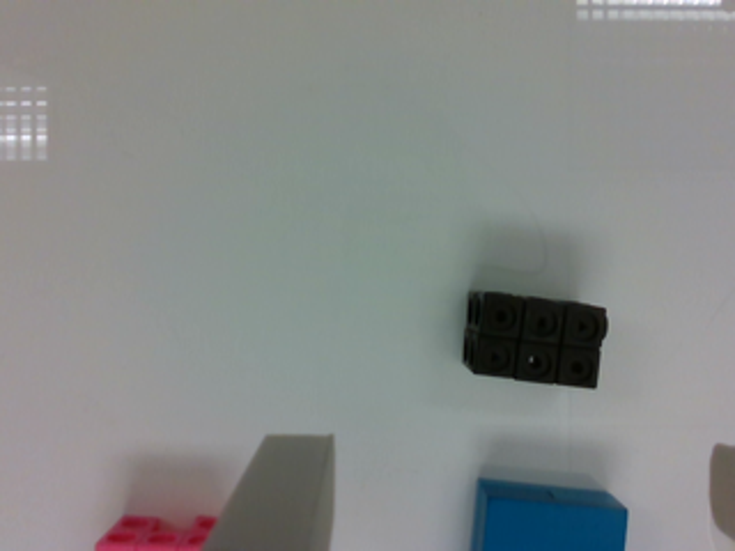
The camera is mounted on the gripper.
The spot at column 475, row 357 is 3.5 centimetres above the table.
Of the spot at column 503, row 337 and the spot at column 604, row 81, the spot at column 503, row 337 is higher.
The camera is 37.1 centimetres above the table.
